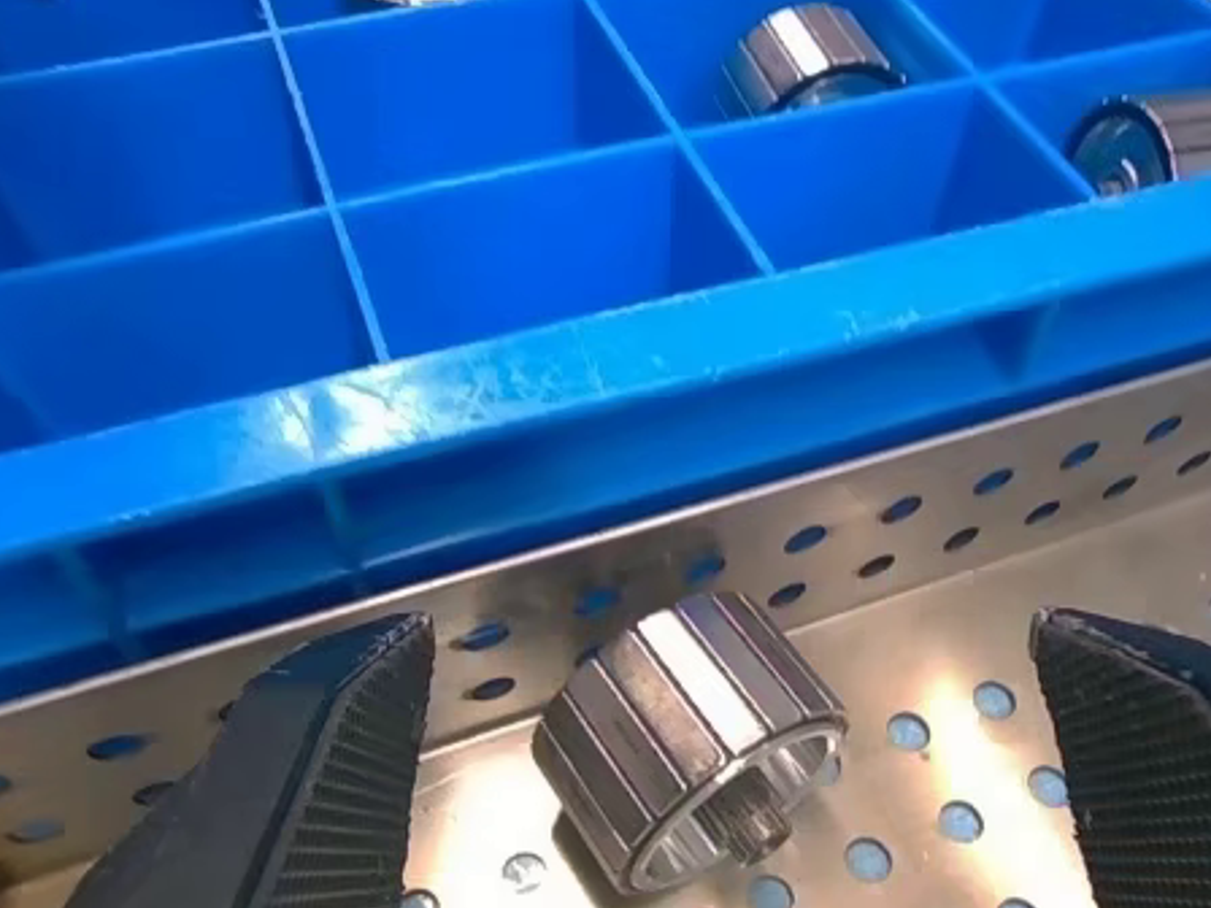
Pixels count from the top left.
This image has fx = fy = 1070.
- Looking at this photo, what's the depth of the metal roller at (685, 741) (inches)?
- 5.1 inches.
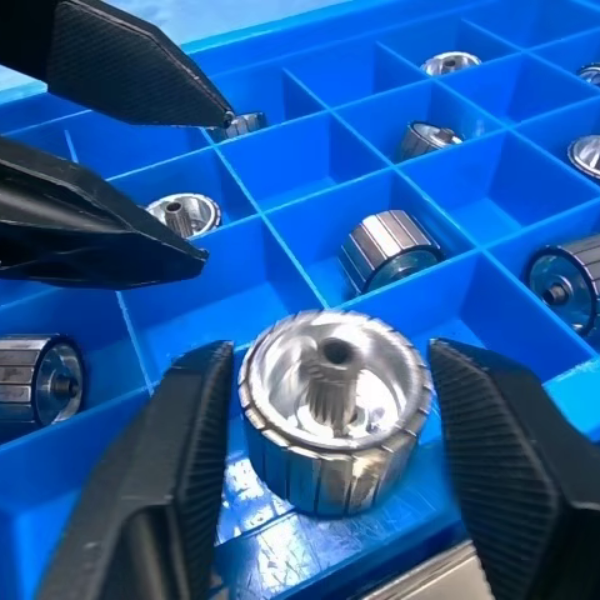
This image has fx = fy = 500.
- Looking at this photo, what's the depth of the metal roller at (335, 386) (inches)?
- 3.6 inches.
